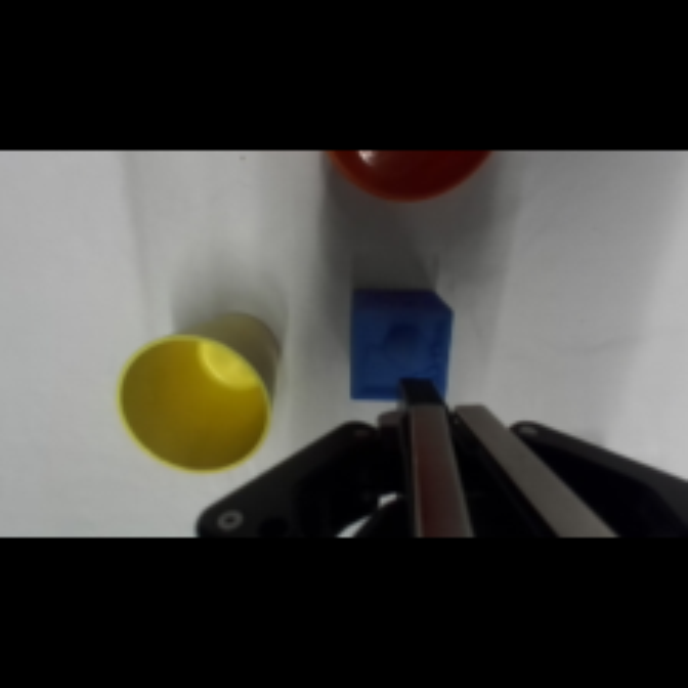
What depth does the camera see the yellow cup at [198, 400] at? 0.252 meters.
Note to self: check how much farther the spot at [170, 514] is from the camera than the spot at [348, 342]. 0.051 meters.
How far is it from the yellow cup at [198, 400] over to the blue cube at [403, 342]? 0.144 meters.
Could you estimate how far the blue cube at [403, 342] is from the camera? 0.217 meters.
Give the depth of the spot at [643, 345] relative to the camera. 0.267 meters.
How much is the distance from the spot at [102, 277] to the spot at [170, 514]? 0.202 meters.
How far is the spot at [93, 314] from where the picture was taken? 0.263 meters.
